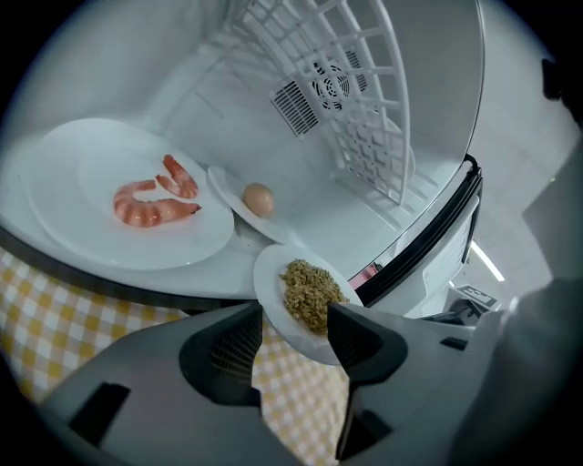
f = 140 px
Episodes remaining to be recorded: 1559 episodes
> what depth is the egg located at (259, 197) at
The egg located at (259, 197) appears at a camera distance of 17.8 cm.
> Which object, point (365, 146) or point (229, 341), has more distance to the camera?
Between point (365, 146) and point (229, 341), the more distant from the lens is point (365, 146).
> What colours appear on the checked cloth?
Yellow and white
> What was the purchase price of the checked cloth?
Cannot be determined from the photo
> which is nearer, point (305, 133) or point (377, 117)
Comparing point (305, 133) and point (377, 117), the smaller distance from the camera belongs to point (377, 117).
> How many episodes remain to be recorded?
There are 1559 episodes remaining to be recorded.
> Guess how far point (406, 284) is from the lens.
The z-distance from the camera to point (406, 284) is 19.3 cm.
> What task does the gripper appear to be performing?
The gripper appears to be moving a plate of food into or out of a white compartment.
